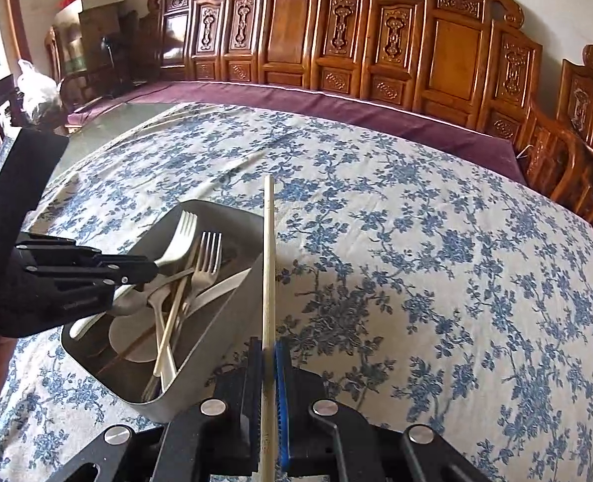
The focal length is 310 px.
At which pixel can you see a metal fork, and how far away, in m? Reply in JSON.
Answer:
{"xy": [205, 255], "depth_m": 0.295}

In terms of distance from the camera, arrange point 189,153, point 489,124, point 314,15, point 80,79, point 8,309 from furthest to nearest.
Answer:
point 80,79 → point 314,15 → point 489,124 → point 189,153 → point 8,309

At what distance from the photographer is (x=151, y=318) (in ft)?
0.807

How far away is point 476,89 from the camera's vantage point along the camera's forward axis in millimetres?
929

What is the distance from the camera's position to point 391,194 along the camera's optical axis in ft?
1.431

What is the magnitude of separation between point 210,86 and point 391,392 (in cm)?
147.4

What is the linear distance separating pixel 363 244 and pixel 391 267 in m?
0.045

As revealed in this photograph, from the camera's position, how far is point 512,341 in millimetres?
261

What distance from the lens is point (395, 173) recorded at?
0.485m

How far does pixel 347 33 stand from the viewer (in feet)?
3.469

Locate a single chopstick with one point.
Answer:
[268, 285]

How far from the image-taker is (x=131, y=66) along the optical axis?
150.5cm

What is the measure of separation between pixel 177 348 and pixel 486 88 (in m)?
1.272

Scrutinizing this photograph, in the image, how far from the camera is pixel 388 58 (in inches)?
40.88

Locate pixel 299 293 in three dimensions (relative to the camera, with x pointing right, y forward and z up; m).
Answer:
(0.003, 0.304, -0.052)

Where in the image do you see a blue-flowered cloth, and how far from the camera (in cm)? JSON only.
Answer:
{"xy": [445, 260], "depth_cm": 34.4}

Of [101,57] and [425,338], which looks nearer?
[425,338]

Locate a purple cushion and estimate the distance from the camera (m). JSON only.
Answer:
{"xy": [370, 110], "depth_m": 1.026}

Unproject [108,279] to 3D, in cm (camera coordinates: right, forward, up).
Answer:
(-11.5, 16.3, -2.1)

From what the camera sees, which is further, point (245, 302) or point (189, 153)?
point (189, 153)

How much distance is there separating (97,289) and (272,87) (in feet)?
4.302
